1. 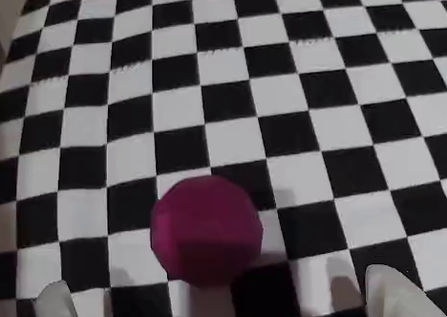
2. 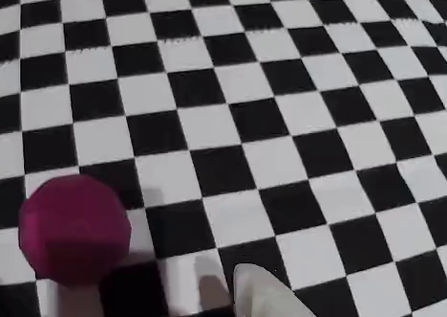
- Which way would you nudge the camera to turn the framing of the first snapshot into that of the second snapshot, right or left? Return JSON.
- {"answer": "right"}
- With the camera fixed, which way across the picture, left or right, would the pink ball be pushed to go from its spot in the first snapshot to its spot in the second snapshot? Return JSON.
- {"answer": "left"}
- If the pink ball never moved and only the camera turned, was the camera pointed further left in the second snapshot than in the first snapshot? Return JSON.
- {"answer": "no"}
